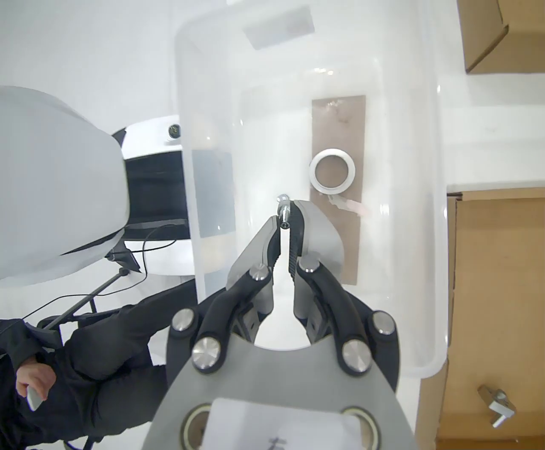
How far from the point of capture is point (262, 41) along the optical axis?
0.190 meters

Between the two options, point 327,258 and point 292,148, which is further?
point 292,148

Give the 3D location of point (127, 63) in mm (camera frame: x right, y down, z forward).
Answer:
(-871, -870, 1093)

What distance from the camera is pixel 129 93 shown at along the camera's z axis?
43.47 inches

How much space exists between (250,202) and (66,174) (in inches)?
7.91

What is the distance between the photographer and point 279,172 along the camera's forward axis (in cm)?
25.1

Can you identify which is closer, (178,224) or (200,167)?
(200,167)

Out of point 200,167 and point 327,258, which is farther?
point 200,167

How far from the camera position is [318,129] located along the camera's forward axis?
0.236m

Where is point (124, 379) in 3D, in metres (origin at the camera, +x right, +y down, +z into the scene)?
(-0.561, 0.606, 0.675)

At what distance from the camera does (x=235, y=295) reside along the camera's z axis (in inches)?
3.07

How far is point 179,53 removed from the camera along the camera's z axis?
168 mm

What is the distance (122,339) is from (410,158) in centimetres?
94.8

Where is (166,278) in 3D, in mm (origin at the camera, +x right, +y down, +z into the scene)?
(-635, 368, 1132)

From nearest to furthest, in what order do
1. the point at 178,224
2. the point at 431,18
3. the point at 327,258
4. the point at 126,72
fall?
the point at 327,258 < the point at 431,18 < the point at 178,224 < the point at 126,72

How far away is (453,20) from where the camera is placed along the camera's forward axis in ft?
0.629

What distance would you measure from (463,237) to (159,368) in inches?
41.24

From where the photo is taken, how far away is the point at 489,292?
19.9cm

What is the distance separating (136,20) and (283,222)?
5.509ft

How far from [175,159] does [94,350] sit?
2.411 ft

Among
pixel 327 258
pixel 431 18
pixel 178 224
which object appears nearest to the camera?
pixel 327 258

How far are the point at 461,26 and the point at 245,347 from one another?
13.18 inches

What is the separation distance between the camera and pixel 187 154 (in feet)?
0.566
